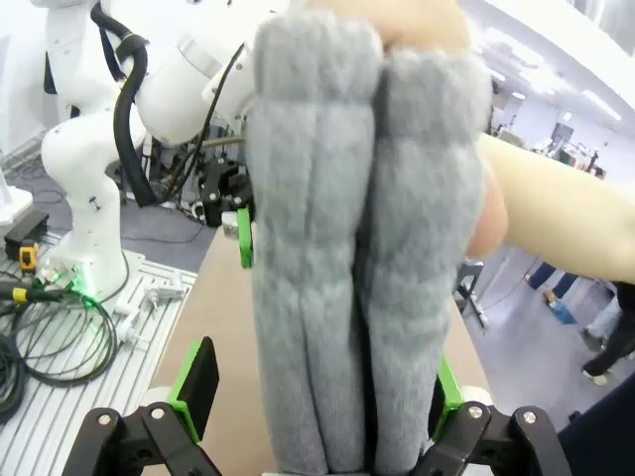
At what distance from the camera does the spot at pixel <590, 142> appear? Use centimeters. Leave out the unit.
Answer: 457.1
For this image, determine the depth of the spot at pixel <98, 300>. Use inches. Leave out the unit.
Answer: 26.5
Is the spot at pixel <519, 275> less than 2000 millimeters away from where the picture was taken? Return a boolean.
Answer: false
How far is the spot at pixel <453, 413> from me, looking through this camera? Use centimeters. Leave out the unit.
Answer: 9.0
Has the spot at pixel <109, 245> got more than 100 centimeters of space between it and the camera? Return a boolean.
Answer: false
